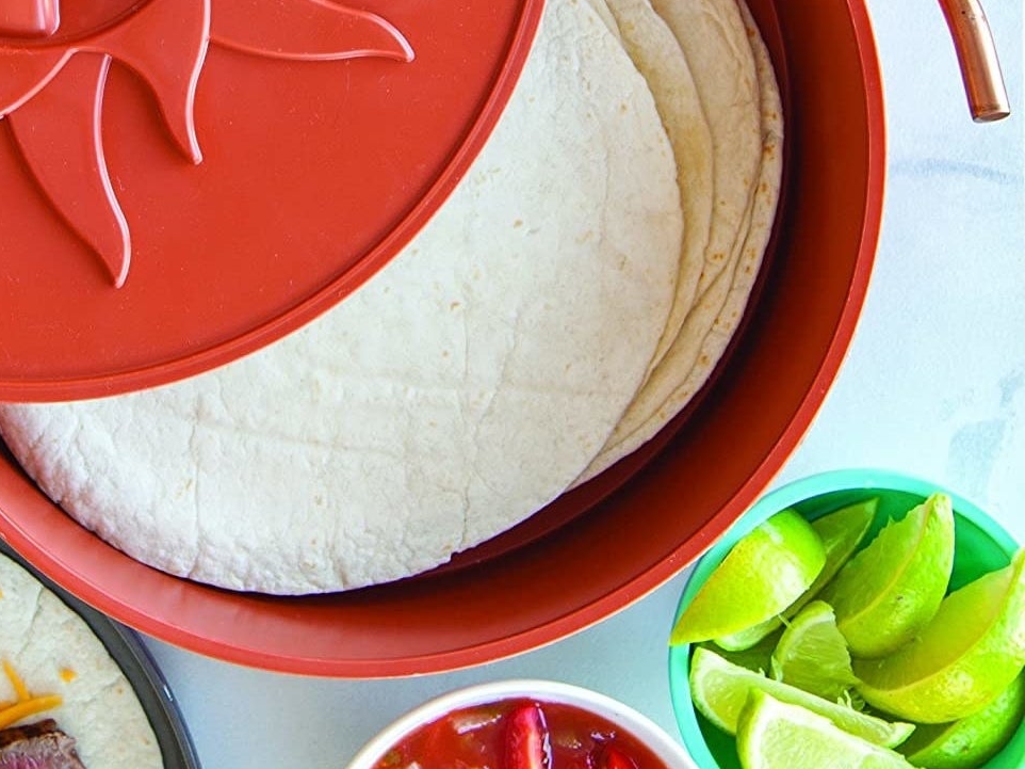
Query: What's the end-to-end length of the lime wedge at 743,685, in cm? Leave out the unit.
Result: 6.4
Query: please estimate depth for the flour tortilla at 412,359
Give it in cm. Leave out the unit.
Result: 61.3
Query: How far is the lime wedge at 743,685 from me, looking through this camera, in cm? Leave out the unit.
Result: 63.9
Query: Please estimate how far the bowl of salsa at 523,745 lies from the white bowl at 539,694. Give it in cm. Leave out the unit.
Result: 1.5
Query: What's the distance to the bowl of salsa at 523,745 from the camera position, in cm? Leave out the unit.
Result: 63.1
